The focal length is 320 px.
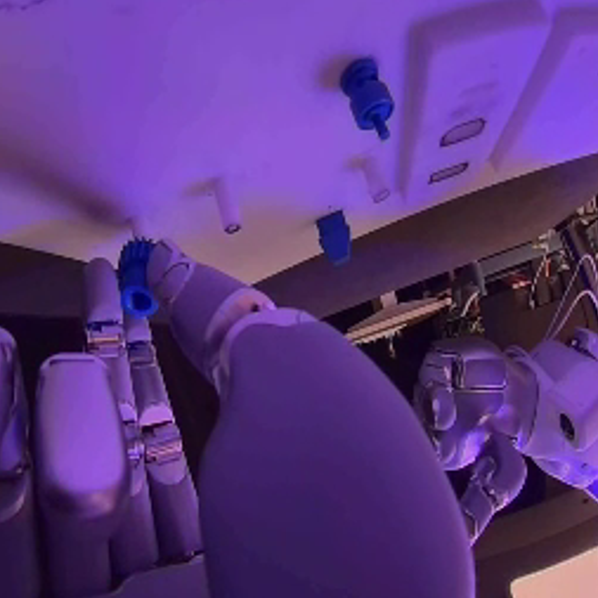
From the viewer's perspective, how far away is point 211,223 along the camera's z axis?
0.171 m

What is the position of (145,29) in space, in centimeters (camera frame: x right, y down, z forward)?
(-3.4, -5.7, 6.6)

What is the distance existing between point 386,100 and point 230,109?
0.053 m

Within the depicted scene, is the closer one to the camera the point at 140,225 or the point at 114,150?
the point at 114,150

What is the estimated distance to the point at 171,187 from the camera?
0.424 feet

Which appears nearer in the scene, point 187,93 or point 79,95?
point 79,95

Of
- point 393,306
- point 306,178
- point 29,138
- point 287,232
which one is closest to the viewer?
point 29,138

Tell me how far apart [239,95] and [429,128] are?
0.088 metres

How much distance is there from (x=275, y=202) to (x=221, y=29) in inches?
4.02

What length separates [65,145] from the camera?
3.21 inches

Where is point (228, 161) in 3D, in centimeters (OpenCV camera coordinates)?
(-2.8, -4.7, 13.1)

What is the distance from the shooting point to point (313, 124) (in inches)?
5.11

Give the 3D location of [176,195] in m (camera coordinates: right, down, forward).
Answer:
(-0.053, -0.039, 0.135)

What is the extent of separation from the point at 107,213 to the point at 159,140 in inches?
1.68

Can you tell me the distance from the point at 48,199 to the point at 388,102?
0.127 metres

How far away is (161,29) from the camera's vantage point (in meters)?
0.069

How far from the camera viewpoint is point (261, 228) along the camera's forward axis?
0.199 meters

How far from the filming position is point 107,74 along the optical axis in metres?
0.071

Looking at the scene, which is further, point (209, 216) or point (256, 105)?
point (209, 216)

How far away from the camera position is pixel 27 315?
0.173m

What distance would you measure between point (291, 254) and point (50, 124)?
0.203 metres

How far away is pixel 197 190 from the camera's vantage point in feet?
0.456

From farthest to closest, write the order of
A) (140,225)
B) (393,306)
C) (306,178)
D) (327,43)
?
(393,306) > (306,178) > (140,225) > (327,43)
